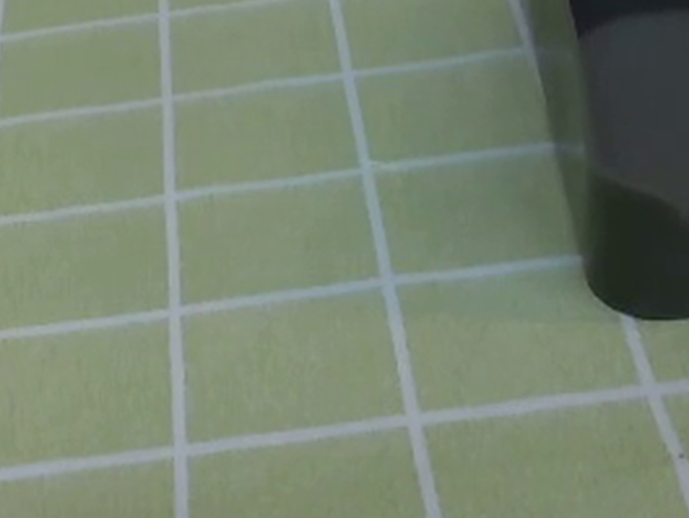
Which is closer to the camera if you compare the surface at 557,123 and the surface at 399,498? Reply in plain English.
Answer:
In the comparison between the surface at 557,123 and the surface at 399,498, the closer to the camera is the surface at 399,498.
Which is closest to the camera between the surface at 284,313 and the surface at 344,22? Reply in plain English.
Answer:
Of the surface at 284,313 and the surface at 344,22, the lower depth value goes to the surface at 284,313.
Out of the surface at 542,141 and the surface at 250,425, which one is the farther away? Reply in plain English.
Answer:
Between the surface at 250,425 and the surface at 542,141, the one that lies farther from the camera is the surface at 542,141.
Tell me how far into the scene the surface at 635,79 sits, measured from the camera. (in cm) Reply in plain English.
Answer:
The photo places the surface at 635,79 at a depth of 40.5 centimetres.
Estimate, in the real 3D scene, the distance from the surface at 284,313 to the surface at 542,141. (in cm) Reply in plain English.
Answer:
The distance of the surface at 284,313 from the surface at 542,141 is about 8.3 centimetres.
